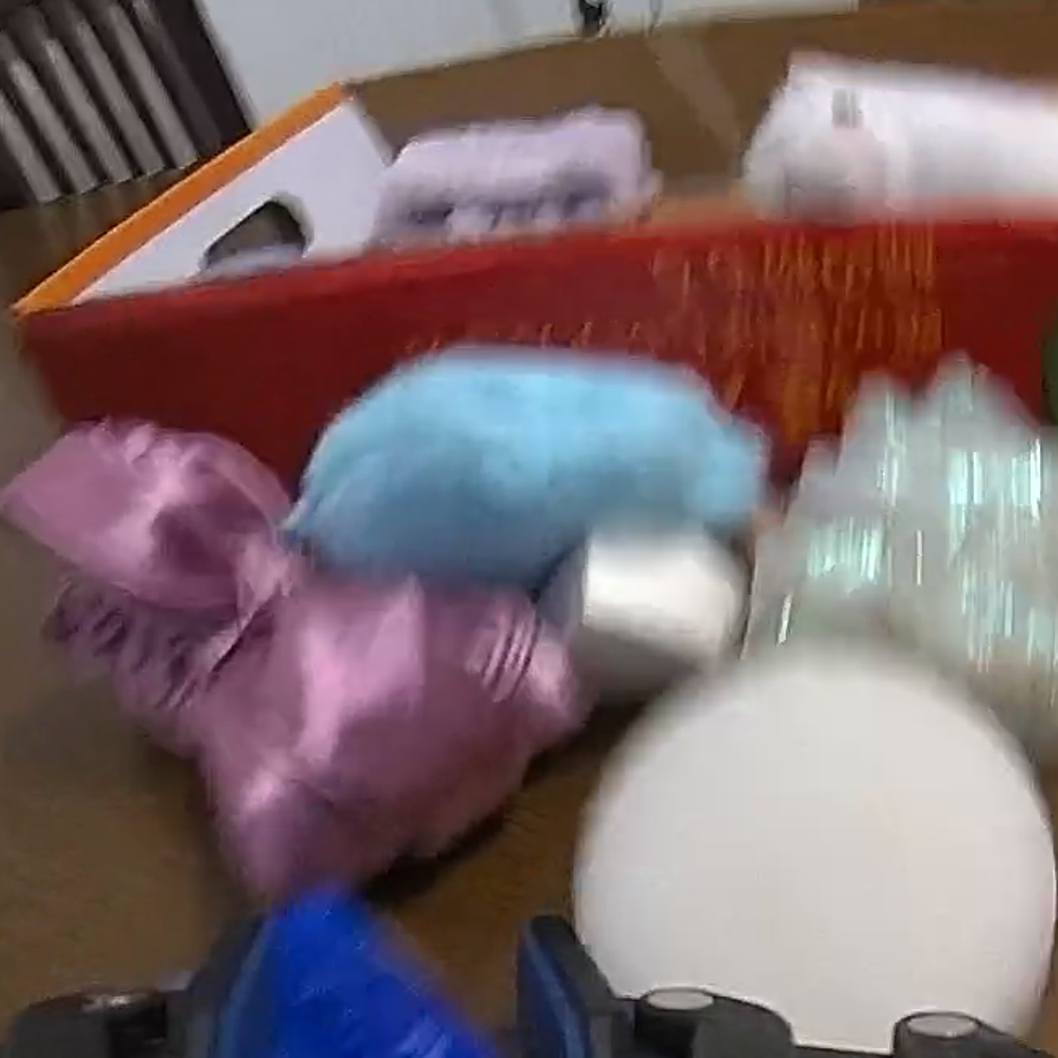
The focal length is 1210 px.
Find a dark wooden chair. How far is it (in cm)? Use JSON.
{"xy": [70, 46], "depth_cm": 97.9}
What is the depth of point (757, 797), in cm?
15.5
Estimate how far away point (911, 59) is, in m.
0.36
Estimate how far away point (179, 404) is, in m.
0.32
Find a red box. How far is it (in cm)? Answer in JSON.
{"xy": [718, 321], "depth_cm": 23.6}
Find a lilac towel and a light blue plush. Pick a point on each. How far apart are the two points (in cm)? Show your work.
Lilac towel: at (524, 175), depth ≈ 40.0 cm
Light blue plush: at (524, 459), depth ≈ 19.2 cm
Gap in the image plane ≈ 14.2 cm
Depth gap = 40.0 − 19.2 = 20.8 cm
Total distance = √(gap in the image plane² + depth gap²) = √(14.2² + 20.8²) = 25.2 cm
